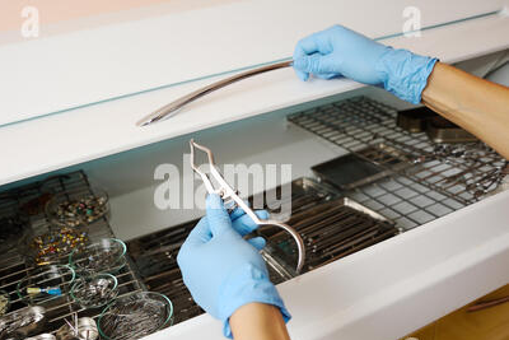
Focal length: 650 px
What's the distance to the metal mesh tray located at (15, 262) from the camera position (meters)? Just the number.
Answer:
0.829
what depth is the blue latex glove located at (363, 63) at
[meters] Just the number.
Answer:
0.819
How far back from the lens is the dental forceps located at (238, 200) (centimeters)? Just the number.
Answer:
64.2
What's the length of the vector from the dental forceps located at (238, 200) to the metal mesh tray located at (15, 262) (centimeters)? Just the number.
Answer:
34.5
